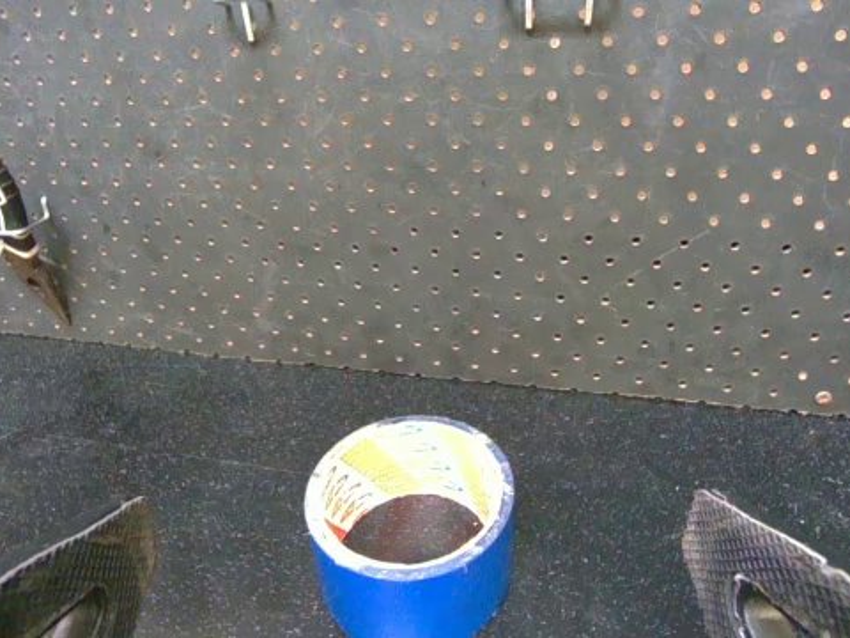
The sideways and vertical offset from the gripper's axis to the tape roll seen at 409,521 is 8 mm to the left and 152 mm down.
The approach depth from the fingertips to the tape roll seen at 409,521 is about 137 mm.
